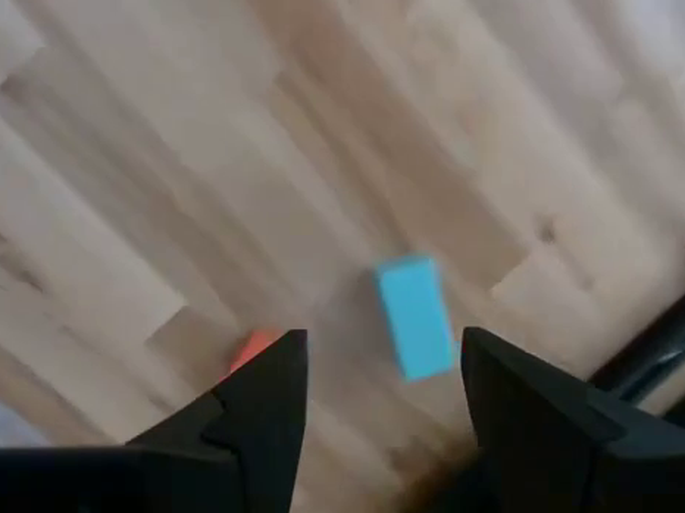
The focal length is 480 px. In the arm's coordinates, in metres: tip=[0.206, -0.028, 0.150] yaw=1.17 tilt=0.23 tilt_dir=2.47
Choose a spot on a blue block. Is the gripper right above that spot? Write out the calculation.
Blue block: pixel (406, 277)
Where the gripper would land: (347, 259)
Gap right in the picture ≈ 0.028 m
Gap up in the picture ≈ -0.005 m
Picture right, in the arm's axes = (cos(yaw), sin(yaw)) = (cos(1.17), sin(1.17)) = (0.390, 0.921)
Picture up, in the arm's axes = (-sin(yaw), cos(yaw)) = (-0.921, 0.390)
Move = gap right × picture right + gap up × picture up = 0.028 × (0.390, 0.921) + (-0.005) × (-0.921, 0.390) = (0.016, 0.024) m
Target = tip + move = (0.206, -0.028) + (0.016, 0.024) = (0.222, -0.004) m
Length of the move = √(0.016² + 0.024²) = 0.029 m
Lined up (within 0.02 m)? 0.029 ≥ 0.02, so no
